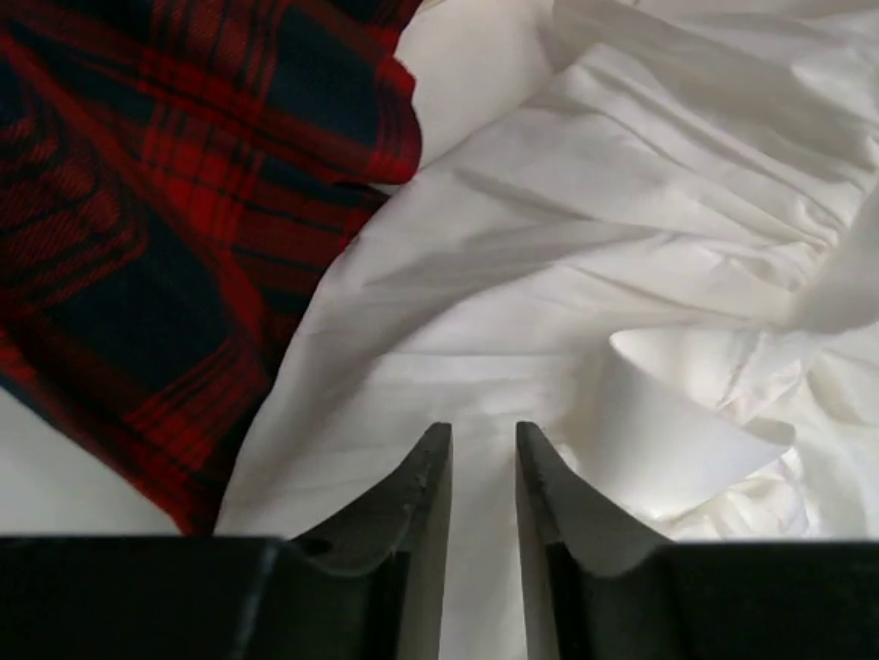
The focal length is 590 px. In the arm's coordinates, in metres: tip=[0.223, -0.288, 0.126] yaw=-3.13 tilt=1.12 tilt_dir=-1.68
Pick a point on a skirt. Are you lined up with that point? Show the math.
Skirt: pixel (138, 228)
Spot straight below the gripper: (458, 450)
Offset right in the picture ≈ -0.082 m
Offset up in the picture ≈ 0.047 m
Picture right, in the arm's axes = (cos(yaw), sin(yaw)) = (cos(-3.13), sin(-3.13)) = (-1.000, -0.012)
Picture up, in the arm's axes = (-sin(yaw), cos(yaw)) = (0.012, -1.000)
Move = offset right × picture right + offset up × picture up = -0.082 × (-1.000, -0.012) + 0.047 × (0.012, -1.000) = (0.083, -0.046) m
Goal = tip + move = (0.223, -0.288) + (0.083, -0.046) = (0.306, -0.334) m
Distance to move = √(0.083² + (-0.046)²) = 0.095 m
Lined up (within 0.02 m)? 0.095 ≥ 0.02, so no
